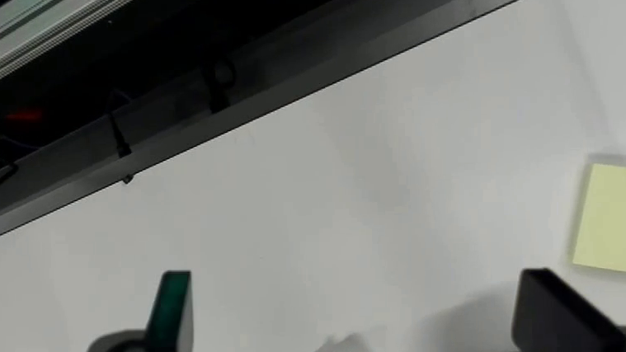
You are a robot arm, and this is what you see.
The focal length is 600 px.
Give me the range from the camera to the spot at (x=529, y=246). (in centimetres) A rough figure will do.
49 cm
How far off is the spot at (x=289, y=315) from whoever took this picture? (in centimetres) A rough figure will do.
52 cm
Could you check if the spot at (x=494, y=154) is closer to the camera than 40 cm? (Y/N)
N
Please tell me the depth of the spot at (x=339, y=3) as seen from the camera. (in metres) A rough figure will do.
0.76 m
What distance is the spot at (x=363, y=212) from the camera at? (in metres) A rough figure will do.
0.51 m
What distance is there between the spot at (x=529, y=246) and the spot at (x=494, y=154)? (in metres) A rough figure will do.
0.08 m
